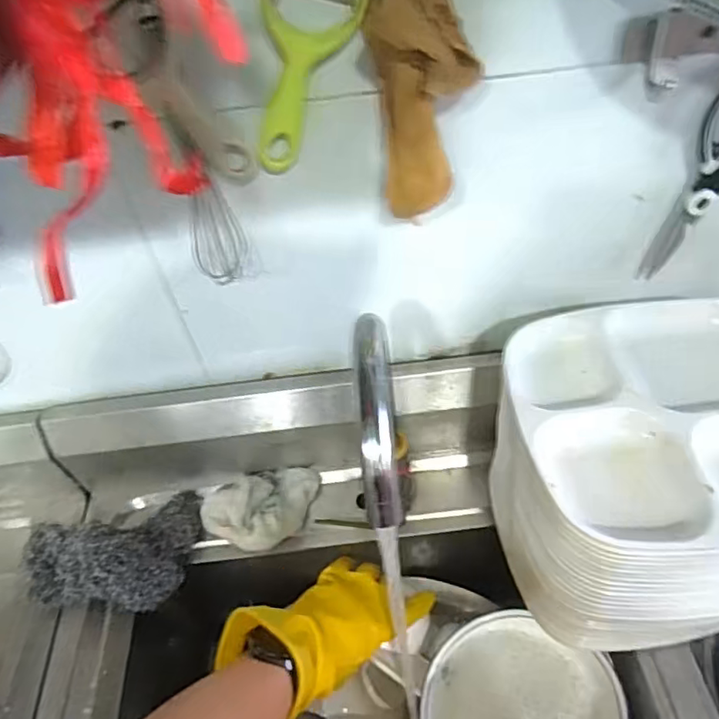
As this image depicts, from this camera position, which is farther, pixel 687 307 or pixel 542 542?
pixel 687 307

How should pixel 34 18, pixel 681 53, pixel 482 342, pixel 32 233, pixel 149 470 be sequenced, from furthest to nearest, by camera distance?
pixel 149 470 → pixel 482 342 → pixel 32 233 → pixel 681 53 → pixel 34 18

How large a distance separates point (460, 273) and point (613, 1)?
242 millimetres

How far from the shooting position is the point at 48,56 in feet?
0.543

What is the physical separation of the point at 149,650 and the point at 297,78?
65.6 cm

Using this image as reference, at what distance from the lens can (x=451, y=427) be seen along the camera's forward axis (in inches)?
25.98

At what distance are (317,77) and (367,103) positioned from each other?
0.042m

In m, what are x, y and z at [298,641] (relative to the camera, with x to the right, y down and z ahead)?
(-0.051, 0.236, 0.477)

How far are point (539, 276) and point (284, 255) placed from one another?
9.99 inches

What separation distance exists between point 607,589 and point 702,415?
6.11 inches

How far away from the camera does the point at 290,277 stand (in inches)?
21.94

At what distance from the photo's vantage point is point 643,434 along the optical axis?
1.471ft

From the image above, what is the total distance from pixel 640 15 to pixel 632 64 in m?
0.034

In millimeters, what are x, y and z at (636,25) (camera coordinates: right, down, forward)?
(194, -233, 405)

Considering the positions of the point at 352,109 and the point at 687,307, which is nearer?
the point at 352,109

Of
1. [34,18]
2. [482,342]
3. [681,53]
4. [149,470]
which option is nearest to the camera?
[34,18]

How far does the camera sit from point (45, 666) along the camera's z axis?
573mm

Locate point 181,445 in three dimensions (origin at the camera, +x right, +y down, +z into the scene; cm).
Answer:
(-21.1, 10.3, 69.3)

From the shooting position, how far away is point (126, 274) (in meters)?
0.532

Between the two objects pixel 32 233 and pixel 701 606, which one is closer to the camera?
pixel 701 606

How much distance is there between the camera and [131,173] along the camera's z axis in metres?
0.463

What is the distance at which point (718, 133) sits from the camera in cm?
45.5

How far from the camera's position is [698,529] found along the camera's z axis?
39.6cm
